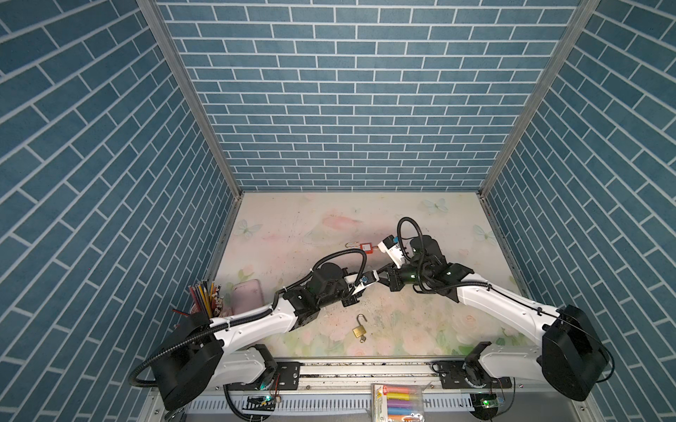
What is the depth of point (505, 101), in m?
0.936
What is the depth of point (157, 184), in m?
0.747
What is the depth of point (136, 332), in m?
0.674
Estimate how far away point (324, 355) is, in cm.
79.2
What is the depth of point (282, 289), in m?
0.646
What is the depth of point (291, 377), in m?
0.743
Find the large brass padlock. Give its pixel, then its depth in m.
(360, 331), 0.842 m
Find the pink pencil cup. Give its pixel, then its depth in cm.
(206, 293), 76.5 cm
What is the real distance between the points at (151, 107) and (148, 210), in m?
0.295
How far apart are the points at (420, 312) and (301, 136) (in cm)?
79.7
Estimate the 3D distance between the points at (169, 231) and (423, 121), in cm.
95.3
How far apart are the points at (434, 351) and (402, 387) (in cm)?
15.1
